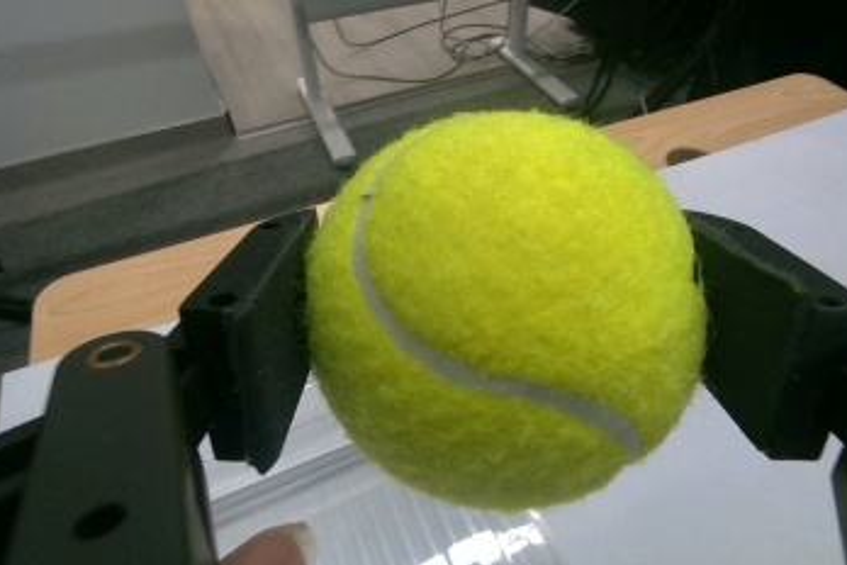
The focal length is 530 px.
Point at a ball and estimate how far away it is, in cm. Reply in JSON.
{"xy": [500, 303], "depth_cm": 7.7}
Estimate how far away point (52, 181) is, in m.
1.51
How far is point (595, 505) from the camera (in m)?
0.26
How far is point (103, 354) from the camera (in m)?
0.07
